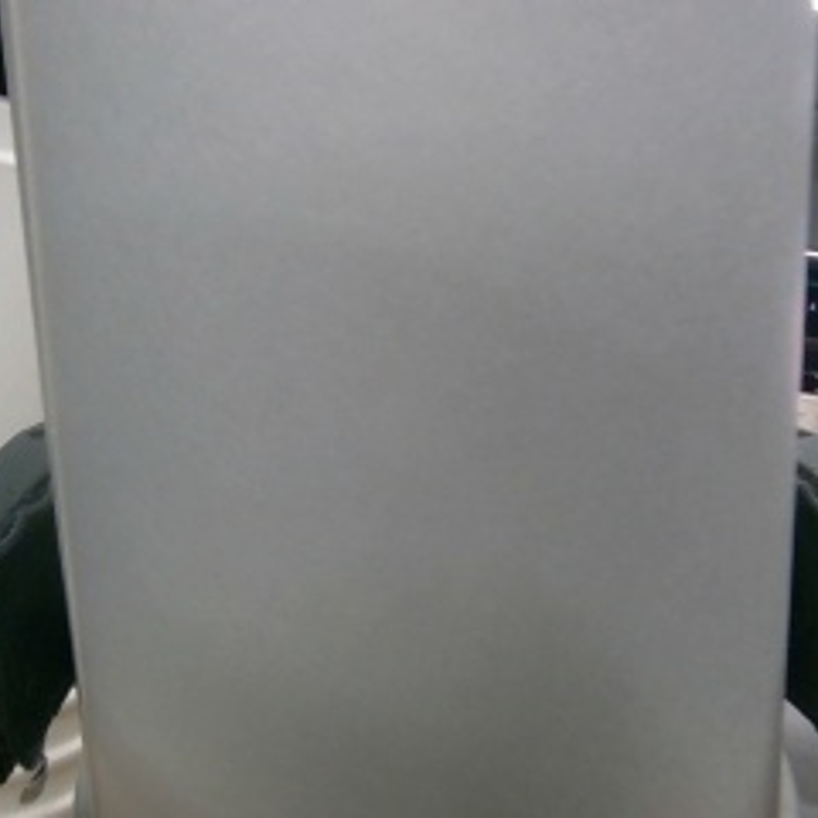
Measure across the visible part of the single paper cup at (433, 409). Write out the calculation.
Real size ≈ 5.8 cm
Edges: (46, 409), (792, 409)
Apparent size = 792 − 46 = 746 px
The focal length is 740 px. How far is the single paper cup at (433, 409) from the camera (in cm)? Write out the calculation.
Distance = focal length × real size ÷ apparent size = 740 × 5.8 ÷ 746 = 5.8 cm
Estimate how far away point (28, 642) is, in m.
0.072
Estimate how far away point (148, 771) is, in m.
0.064
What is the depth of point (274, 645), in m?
0.057
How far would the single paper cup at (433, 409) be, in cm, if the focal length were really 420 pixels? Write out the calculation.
Distance = focal length × real size ÷ apparent size = 420 × 5.8 ÷ 746 = 3.3 cm
